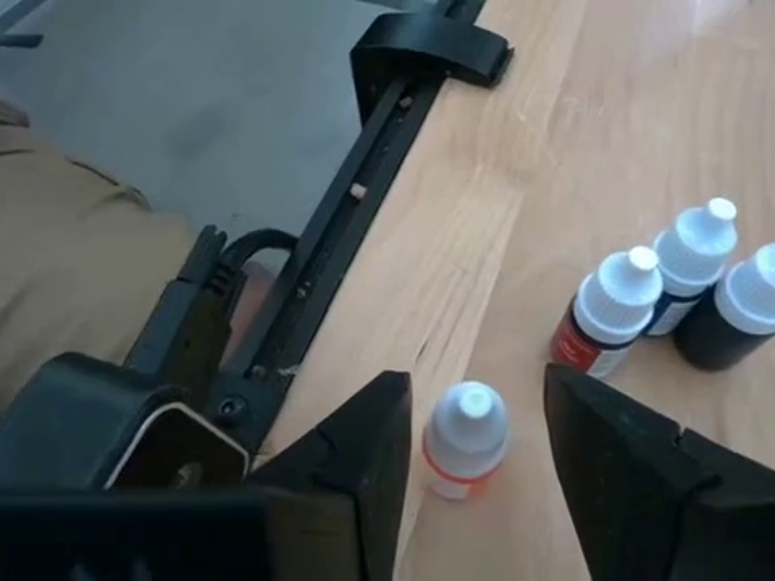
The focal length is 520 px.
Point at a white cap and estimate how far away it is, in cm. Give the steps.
Location: (465, 439)
Edges: (431, 415), (506, 444)
Span in the image = √((506 - 431)² + (444 - 415)²) = 80 px
Real span ≈ 1.5 cm
Depth = focal length × real span / span in the image = 520 × 1.5 / 80 = 9.8 cm
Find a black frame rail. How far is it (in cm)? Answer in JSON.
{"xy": [378, 163], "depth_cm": 18.7}
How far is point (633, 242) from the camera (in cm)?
16.9
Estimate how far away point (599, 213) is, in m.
0.175
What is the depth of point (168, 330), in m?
0.107
